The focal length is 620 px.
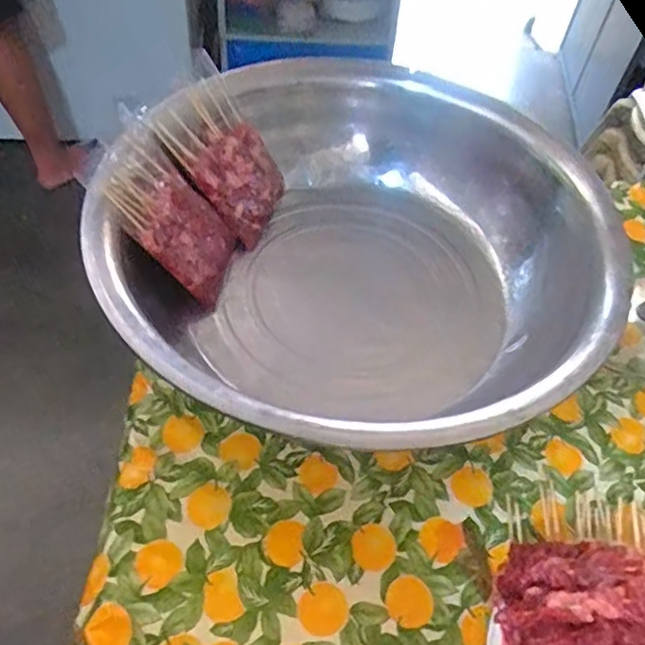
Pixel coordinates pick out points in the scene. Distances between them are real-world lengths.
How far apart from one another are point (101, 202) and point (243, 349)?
237mm

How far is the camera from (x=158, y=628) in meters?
0.56

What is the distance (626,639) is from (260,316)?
518 mm

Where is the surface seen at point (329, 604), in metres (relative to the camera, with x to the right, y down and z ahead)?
(0.006, 0.267, 0.588)

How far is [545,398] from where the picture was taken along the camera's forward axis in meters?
0.58

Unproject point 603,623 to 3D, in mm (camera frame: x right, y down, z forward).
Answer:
(223, 239, 491)

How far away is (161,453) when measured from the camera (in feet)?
2.18

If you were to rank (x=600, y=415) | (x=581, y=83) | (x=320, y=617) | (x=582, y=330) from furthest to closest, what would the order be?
1. (x=581, y=83)
2. (x=600, y=415)
3. (x=582, y=330)
4. (x=320, y=617)

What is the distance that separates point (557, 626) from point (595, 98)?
6.934 ft

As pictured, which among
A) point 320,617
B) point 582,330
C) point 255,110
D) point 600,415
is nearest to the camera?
point 320,617

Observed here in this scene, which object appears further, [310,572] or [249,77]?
[249,77]

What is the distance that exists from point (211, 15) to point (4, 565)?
1664 mm

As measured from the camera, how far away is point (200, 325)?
30.11 inches

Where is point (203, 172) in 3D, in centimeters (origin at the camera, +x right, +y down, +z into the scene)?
(-15.3, -19.3, 80.0)

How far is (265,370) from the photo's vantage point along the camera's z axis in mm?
765

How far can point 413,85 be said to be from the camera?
0.83m

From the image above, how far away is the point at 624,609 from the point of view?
1.609 feet

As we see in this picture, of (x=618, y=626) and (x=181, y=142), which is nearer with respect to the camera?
(x=618, y=626)

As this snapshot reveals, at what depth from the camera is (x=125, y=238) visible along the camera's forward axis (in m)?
0.70

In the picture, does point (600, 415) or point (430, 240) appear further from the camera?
point (430, 240)

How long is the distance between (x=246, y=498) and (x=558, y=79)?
2214mm

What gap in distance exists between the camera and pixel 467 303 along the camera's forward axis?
2.672 ft

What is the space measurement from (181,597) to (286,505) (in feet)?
0.44
